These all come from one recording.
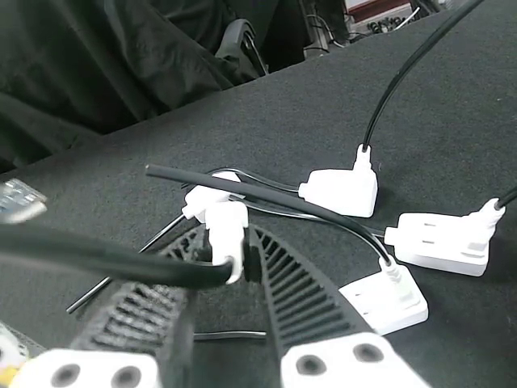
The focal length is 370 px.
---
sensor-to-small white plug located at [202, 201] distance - 29.9 centimetres
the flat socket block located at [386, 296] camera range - 20.1 centimetres
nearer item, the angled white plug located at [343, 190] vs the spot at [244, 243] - The spot at [244, 243]
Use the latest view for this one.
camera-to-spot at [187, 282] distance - 9.5 centimetres
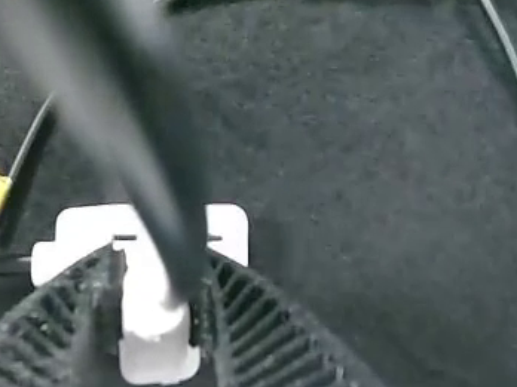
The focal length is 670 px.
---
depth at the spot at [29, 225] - 19.1 centimetres
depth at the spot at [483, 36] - 20.0 centimetres
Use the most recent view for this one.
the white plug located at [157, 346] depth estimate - 12.3 centimetres
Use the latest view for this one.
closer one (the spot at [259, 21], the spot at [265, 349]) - The spot at [265, 349]
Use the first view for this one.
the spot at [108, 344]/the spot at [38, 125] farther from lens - The spot at [38, 125]
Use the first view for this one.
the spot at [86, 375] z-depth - 7.1 centimetres
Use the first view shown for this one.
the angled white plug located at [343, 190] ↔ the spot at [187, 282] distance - 17.8 centimetres
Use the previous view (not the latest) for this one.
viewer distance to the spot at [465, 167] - 25.1 centimetres
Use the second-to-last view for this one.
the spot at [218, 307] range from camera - 26.8 centimetres
